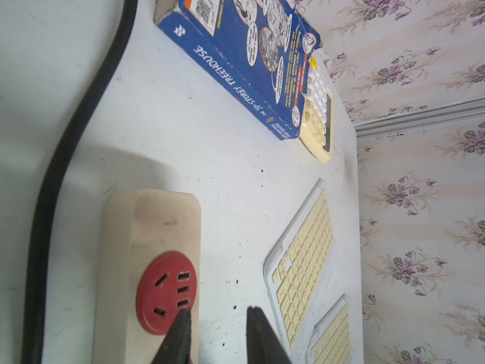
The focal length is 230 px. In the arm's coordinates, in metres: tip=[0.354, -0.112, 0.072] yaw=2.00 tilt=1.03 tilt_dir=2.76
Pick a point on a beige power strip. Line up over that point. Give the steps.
Beige power strip: at (150, 220)
Going straight down, the gripper lands at: (170, 303)
Error right in the image ≈ -0.012 m
Error up in the image ≈ 0.038 m
Image right, in the arm's axes = (cos(yaw), sin(yaw)) = (cos(2.00), sin(2.00)) = (-0.416, 0.909)
Image up, in the arm's axes = (-sin(yaw), cos(yaw)) = (-0.909, -0.416)
Move = error right × image right + error up × image up = -0.012 × (-0.416, 0.909) + 0.038 × (-0.909, -0.416) = (-0.030, -0.027) m
New position = tip + move = (0.354, -0.112) + (-0.030, -0.027) = (0.324, -0.139) m
Length of the move = √((-0.030)² + (-0.027)²) = 0.040 m
Lined up to begin with (within 0.02 m)? 0.040 ≥ 0.02, so no
